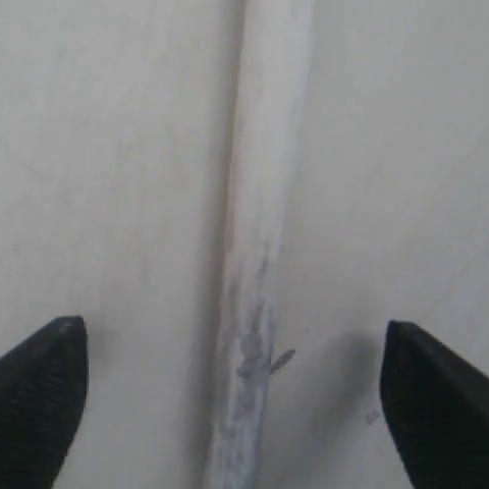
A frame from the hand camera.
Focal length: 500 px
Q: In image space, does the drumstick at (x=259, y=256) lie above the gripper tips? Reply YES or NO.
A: YES
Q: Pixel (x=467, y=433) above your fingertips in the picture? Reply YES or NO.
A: NO
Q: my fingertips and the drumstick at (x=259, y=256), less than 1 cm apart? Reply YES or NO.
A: NO
